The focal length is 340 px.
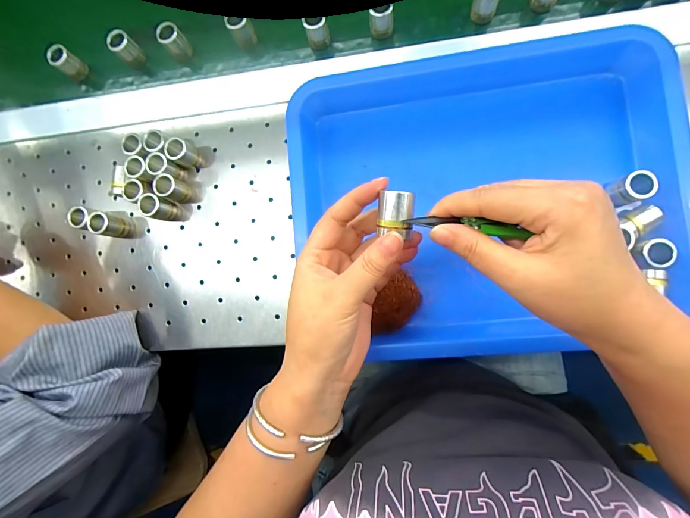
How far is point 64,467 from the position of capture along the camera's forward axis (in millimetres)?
283

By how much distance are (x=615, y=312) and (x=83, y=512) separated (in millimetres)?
570

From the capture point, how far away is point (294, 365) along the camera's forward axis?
8.49 inches

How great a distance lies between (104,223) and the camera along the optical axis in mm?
338

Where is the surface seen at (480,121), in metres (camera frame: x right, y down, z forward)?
(0.132, -0.135, 0.333)

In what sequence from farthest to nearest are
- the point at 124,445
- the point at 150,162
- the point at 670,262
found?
1. the point at 124,445
2. the point at 150,162
3. the point at 670,262

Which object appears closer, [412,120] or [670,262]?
[670,262]

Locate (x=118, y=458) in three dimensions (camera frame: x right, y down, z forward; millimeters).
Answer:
(-291, 256, 437)

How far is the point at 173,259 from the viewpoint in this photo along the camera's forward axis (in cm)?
35.6

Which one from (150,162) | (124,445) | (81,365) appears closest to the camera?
(81,365)

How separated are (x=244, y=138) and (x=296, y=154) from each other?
0.251 feet

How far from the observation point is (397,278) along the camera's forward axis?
0.290 m

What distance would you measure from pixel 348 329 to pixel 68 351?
26.2 centimetres

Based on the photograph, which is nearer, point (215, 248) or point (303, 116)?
point (303, 116)

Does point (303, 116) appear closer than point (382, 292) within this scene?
No

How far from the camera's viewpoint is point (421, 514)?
189 mm

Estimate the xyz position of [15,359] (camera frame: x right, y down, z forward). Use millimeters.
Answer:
(-276, 84, 284)

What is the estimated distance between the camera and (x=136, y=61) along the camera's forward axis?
0.378 metres

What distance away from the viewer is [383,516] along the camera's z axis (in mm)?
189

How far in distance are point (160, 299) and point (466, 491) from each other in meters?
0.324

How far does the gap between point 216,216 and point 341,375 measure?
0.221m

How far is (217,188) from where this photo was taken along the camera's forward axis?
0.355 meters

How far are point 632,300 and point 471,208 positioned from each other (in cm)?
8.9
